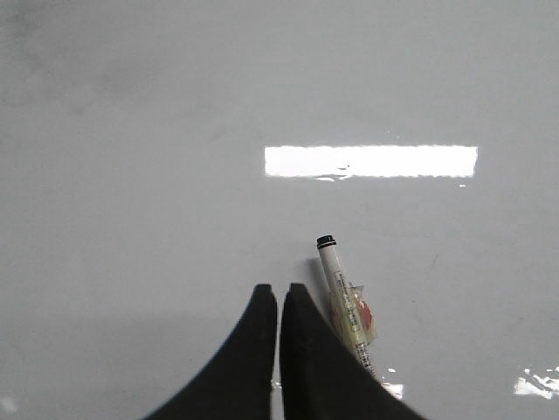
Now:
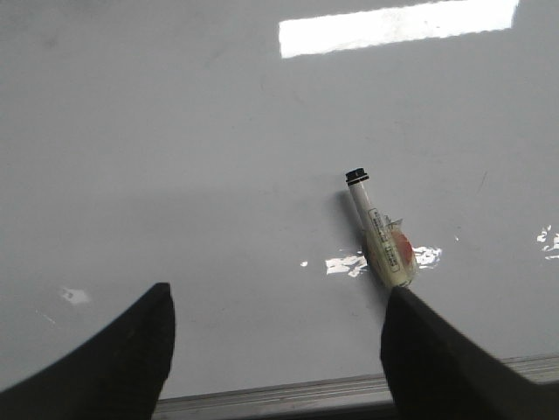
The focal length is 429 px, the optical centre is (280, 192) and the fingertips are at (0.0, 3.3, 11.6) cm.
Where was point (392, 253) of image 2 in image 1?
[353, 313]
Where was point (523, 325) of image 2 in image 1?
[470, 398]
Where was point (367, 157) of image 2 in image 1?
[336, 231]
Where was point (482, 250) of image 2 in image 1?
[433, 323]
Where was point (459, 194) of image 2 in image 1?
[414, 271]
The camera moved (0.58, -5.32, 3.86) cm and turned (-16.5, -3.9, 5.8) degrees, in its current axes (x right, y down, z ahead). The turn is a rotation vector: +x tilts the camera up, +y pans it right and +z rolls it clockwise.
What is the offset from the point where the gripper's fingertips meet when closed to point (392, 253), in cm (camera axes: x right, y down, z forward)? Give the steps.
In image 1: (353, 313)
Lens distortion: small
Without the rotation = (353, 313) rotated by (16.5, 3.9, -5.8) degrees = (386, 178)
Parallax in y = 178 − 253 = -75 px
Pixels from centre = 178 − 192 = -14 px
Depth = (focal length × move down − pixels from centre × move ahead) ÷ parallax = (429 × (-5.32) − (-14) × 3.86) ÷ (-75) = (-2282.28 − (-54.04)) ÷ (-75) = -2228.24 ÷ (-75) = 29.7 cm
Right of the camera = (x − centre x) × depth ÷ focal length = (392 − 280) × 29.7 ÷ 429 = 7.8 cm
Down from the camera = (y − centre y) × depth ÷ focal length = (253 − 192) × 29.7 ÷ 429 = 4.2 cm
Offset = (right, down, depth) − fingertips = (7.8, 4.2, 29.7) − (0.0, 3.3, 11.6) = (7.8, 0.9, 18.1) cm
Between the fingers? no
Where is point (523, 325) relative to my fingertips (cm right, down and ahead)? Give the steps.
In image 1: (470, 398)
Lens distortion: small
Without the rotation = (470, 398) rotated by (16.5, 3.9, -5.8) degrees = (501, 245)
Parallax in y = 245 − 325 = -80 px
Pixels from centre = 245 − 192 = 53 px
Depth = (focal length × move down − pixels from centre × move ahead) ÷ parallax = (429 × (-5.32) − 53 × 3.86) ÷ (-80) = (-2282.28 − 204.58) ÷ (-80) = -2486.86 ÷ (-80) = 31.1 cm
Right of the camera ≈ 17.4 cm
Down from the camera ≈ 9.4 cm
Offset = (right, down, depth) − fingertips = (17.4, 9.4, 31.1) − (0.0, 3.3, 11.6) = (17.4, 6.1, 19.5) cm
Between the fingers? no
